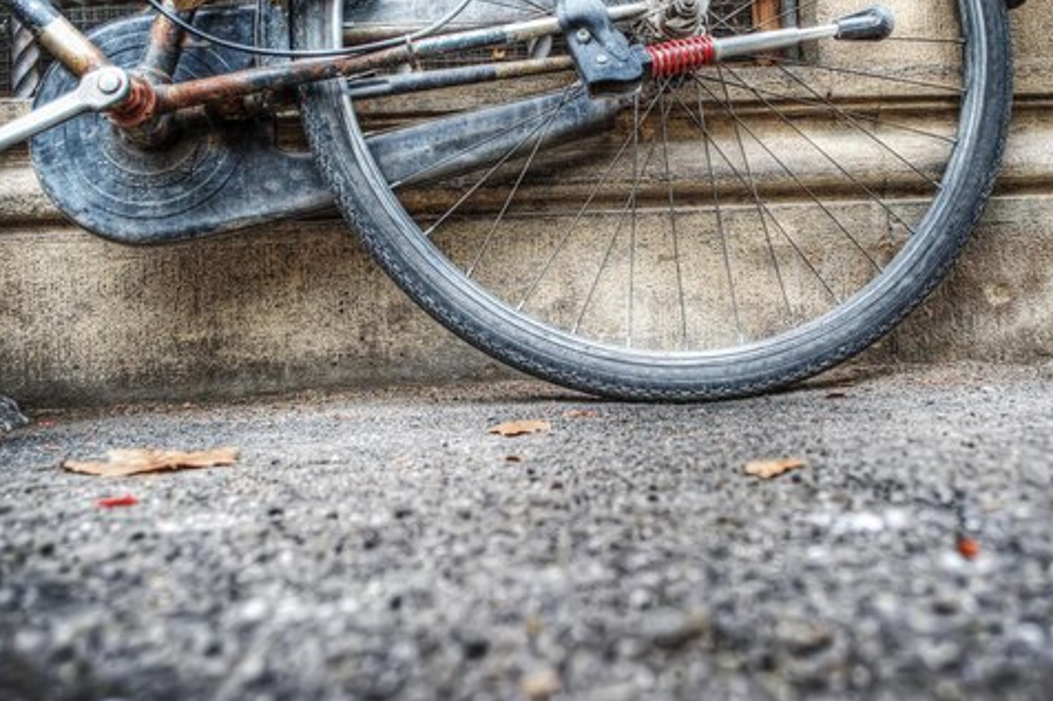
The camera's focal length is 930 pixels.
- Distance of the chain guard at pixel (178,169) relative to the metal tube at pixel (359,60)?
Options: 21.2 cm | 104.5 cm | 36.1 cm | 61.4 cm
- 21.2 cm
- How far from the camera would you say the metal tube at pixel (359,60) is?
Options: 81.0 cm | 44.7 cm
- 81.0 cm
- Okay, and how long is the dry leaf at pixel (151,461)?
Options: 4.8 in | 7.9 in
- 4.8 in
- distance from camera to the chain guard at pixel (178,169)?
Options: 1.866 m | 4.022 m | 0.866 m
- 0.866 m
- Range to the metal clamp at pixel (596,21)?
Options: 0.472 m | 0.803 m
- 0.803 m
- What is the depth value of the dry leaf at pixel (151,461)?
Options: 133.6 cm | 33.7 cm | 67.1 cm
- 67.1 cm
